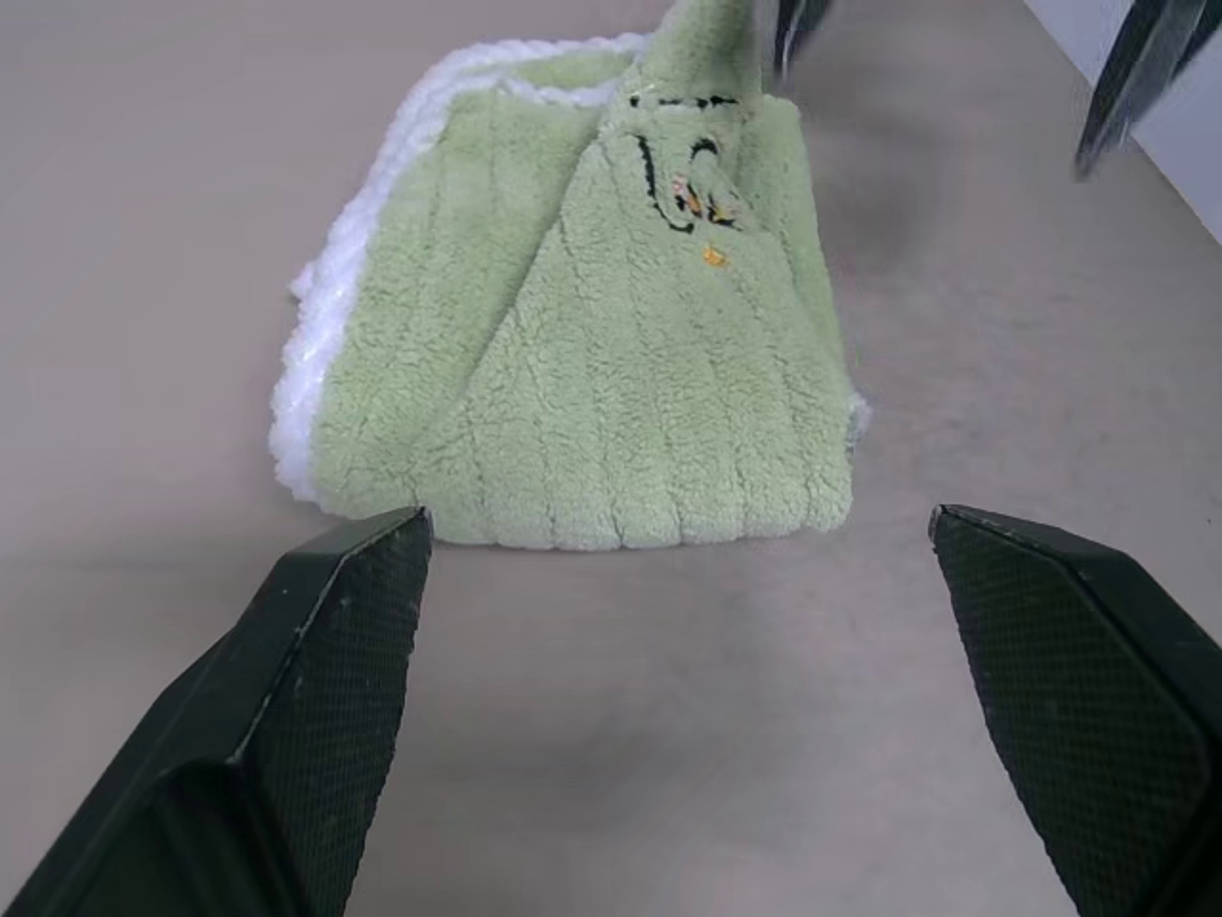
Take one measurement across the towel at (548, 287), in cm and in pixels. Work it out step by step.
Actual span ≈ 13.0 cm
Opposite edges: (301, 315), (821, 257)
Span in pixels = √((821 - 301)² + (315 - 257)²) = 523 px
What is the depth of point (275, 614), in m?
0.068
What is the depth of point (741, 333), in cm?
16.8
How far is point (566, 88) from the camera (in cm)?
22.1
